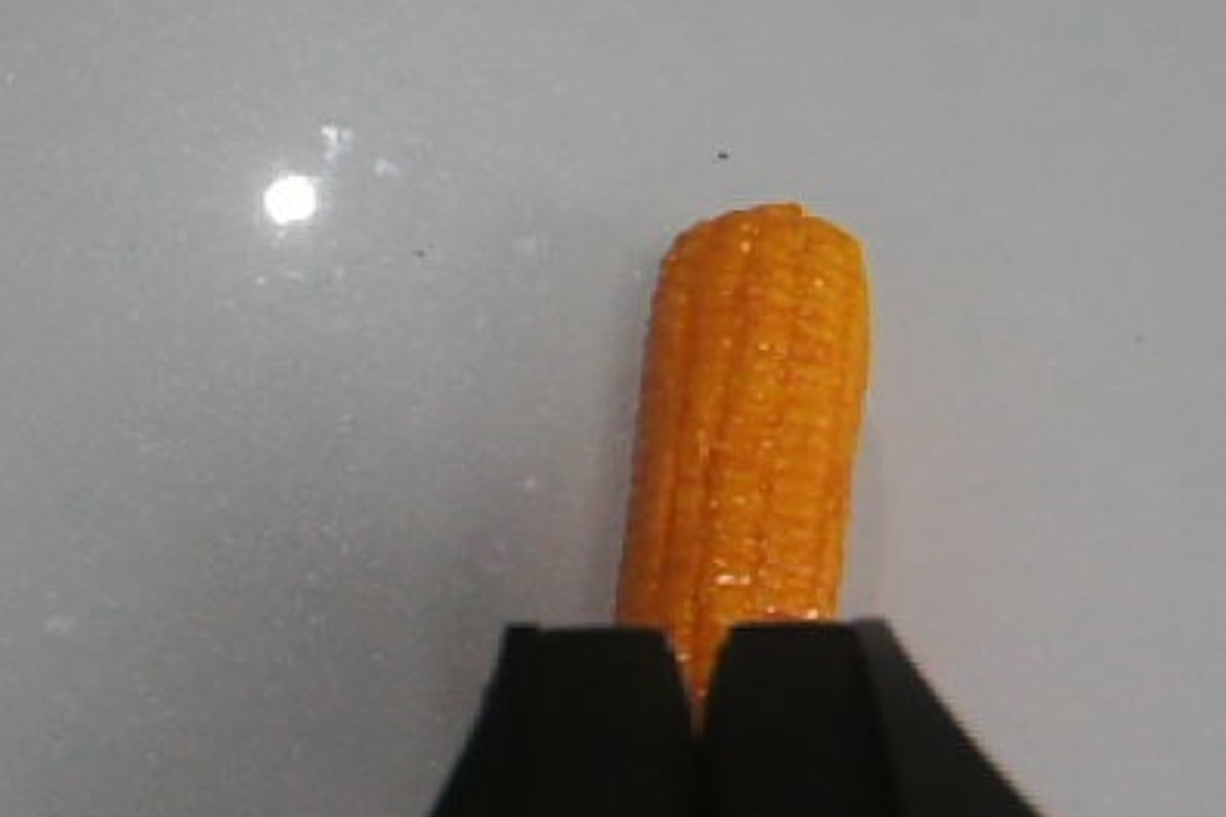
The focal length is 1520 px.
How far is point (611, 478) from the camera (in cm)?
30.8
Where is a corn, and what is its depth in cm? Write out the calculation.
Pixel: (756, 357)
Opposite edges: (638, 439), (854, 463)
Apparent size = sqrt((854 - 638)^2 + (463 - 439)^2) = 217 px
Real size ≈ 3.9 cm
Depth = focal length * real size / apparent size = 1520 * 3.9 / 217 = 27.3 cm
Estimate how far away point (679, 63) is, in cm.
36.0
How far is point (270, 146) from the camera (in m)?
0.338
